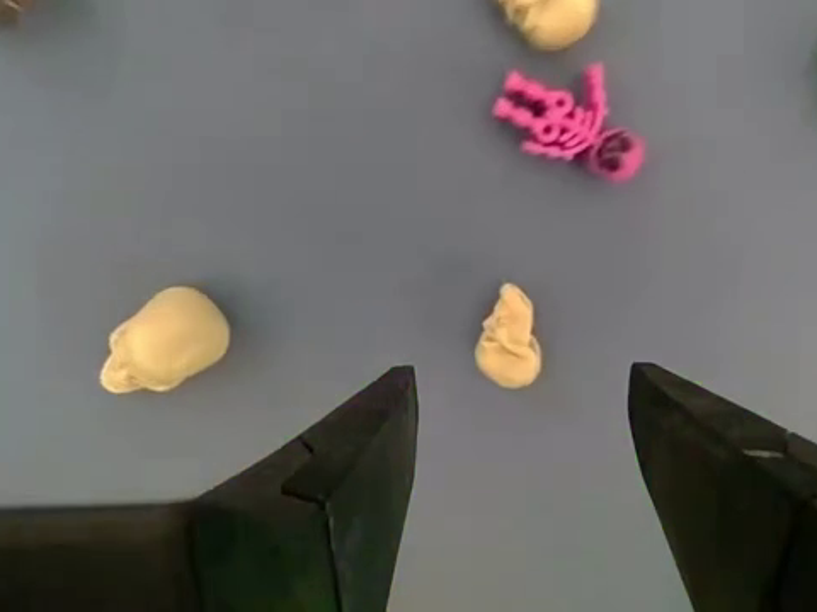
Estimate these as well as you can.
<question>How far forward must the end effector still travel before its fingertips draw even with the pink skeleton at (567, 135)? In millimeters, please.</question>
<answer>29mm</answer>
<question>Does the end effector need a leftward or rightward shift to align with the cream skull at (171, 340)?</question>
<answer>left</answer>
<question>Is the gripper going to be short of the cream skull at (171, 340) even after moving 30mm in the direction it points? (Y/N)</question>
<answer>N</answer>
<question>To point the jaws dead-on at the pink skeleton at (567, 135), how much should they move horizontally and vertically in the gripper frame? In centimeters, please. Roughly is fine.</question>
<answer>1cm to the right / 5cm up</answer>
